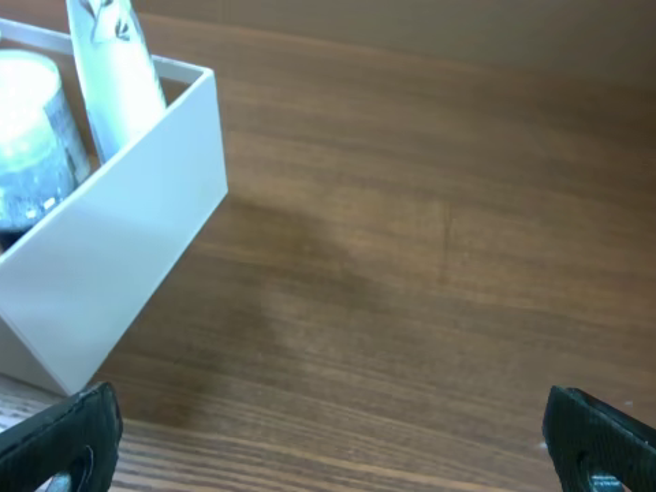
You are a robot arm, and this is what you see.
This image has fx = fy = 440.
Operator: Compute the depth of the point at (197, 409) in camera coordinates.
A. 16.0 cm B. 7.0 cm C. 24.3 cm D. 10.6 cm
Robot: C
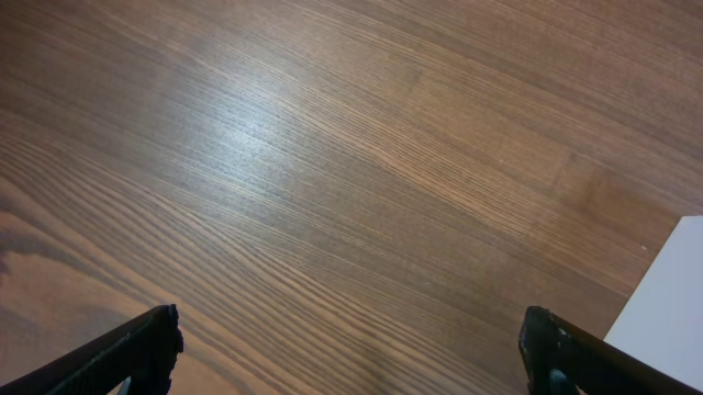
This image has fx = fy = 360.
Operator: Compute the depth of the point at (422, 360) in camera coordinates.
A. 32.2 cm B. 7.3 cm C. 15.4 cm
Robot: A
